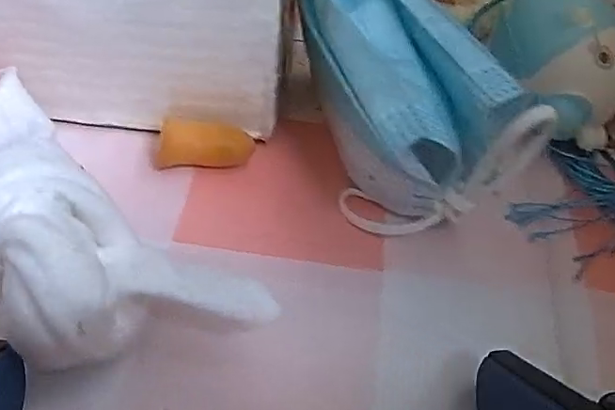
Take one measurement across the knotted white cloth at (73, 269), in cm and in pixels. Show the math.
Physical span: about 3.6 cm
Endpoints: (12, 341), (123, 213)
Span in the image = sqrt((123 - 12)^2 + (341 - 213)^2) = 169 px
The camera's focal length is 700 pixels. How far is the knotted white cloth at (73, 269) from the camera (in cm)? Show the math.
Distance from the camera = focal length * physical span / span in the image = 700 * 3.6 / 169 = 14.9 cm
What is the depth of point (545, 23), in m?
0.196
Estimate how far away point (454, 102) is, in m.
0.167
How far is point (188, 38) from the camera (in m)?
0.188
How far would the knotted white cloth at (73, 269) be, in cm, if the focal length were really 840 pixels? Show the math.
Distance from the camera = focal length * physical span / span in the image = 840 * 3.6 / 169 = 17.9 cm
